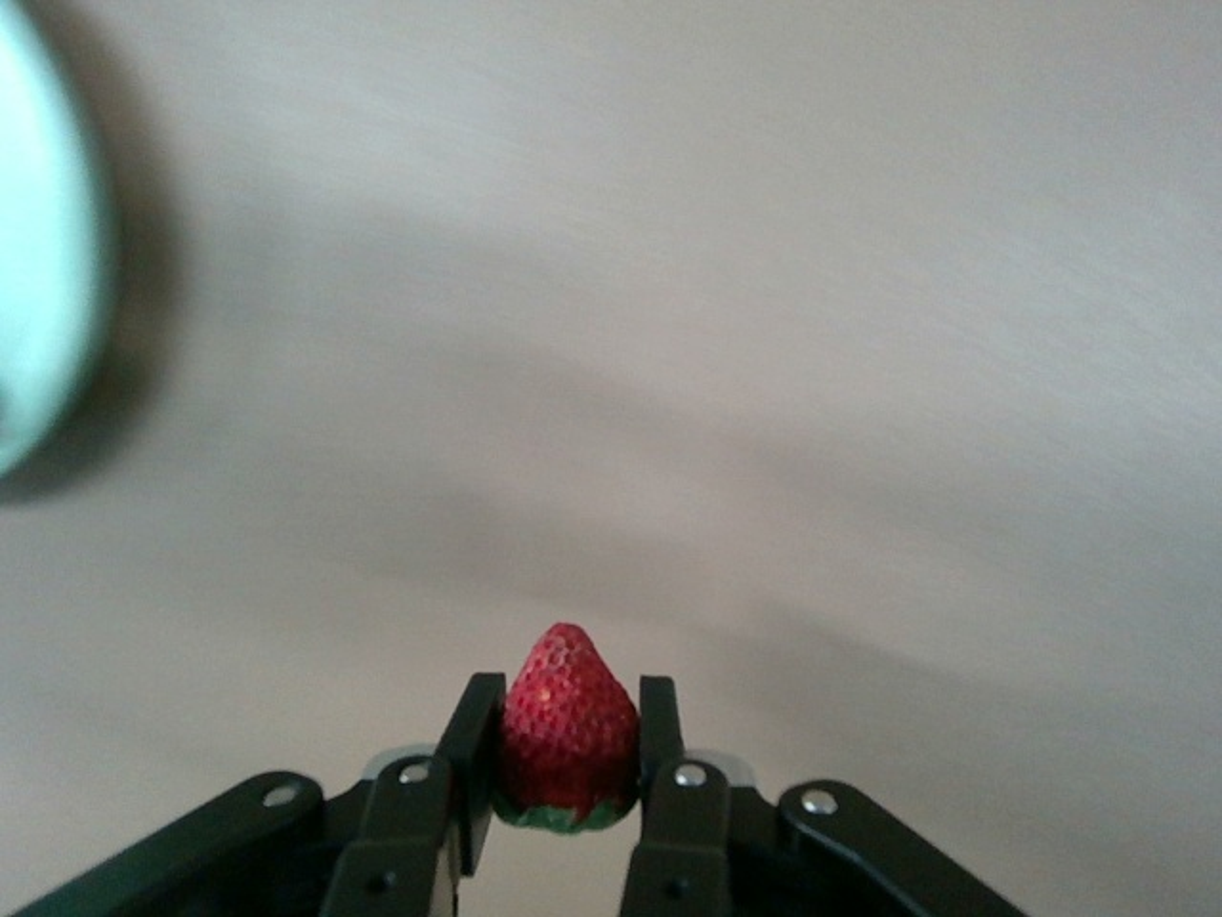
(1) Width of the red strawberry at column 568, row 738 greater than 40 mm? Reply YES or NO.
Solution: NO
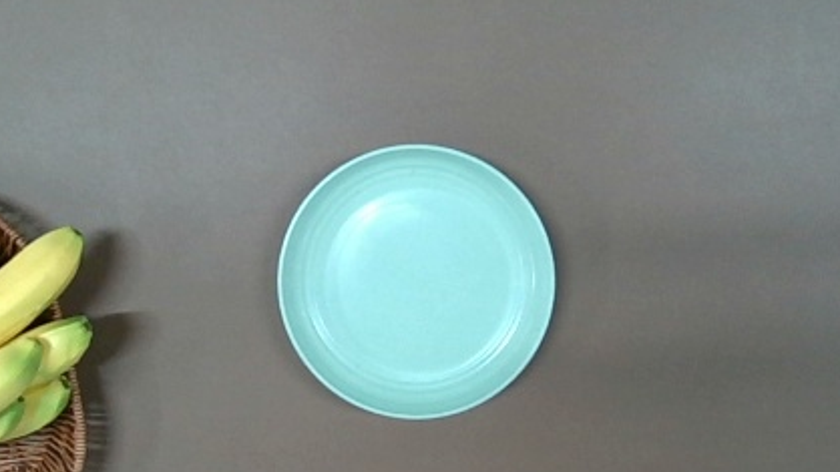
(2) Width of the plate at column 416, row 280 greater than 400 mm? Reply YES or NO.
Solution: NO
